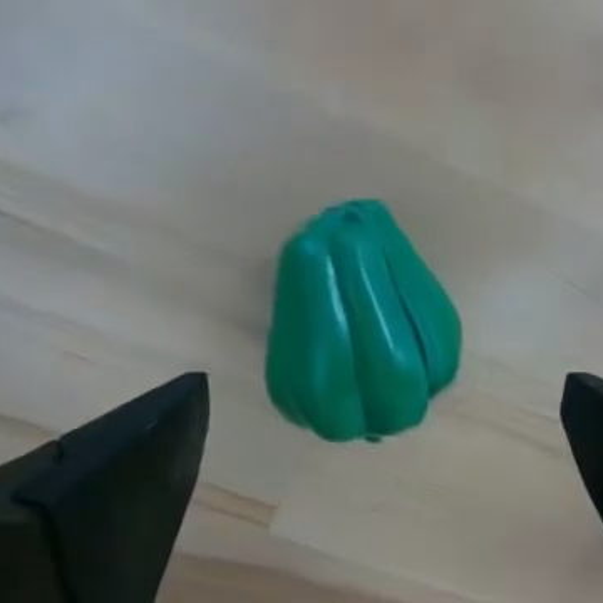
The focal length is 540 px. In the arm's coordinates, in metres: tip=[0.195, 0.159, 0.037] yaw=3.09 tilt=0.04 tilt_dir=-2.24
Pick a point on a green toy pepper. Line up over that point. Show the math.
Green toy pepper: pixel (365, 325)
Where the gripper would land: (396, 385)
Gap right in the picture ≈ -0.007 m
Gap up in the picture ≈ 0.013 m
Picture right, in the arm's axes = (cos(yaw), sin(yaw)) = (cos(3.09), sin(3.09)) = (-0.999, 0.052)
Picture up, in the arm's axes = (-sin(yaw), cos(yaw)) = (-0.052, -0.999)
Move = gap right × picture right + gap up × picture up = -0.007 × (-0.999, 0.052) + 0.013 × (-0.052, -0.999) = (0.006, -0.013) m
Goal = tip + move = (0.195, 0.159) + (0.006, -0.013) = (0.201, 0.146) m
Length of the move = √(0.006² + (-0.013)²) = 0.014 m
Lined up before the move (within 0.02 m)? 0.014 < 0.02, so yes
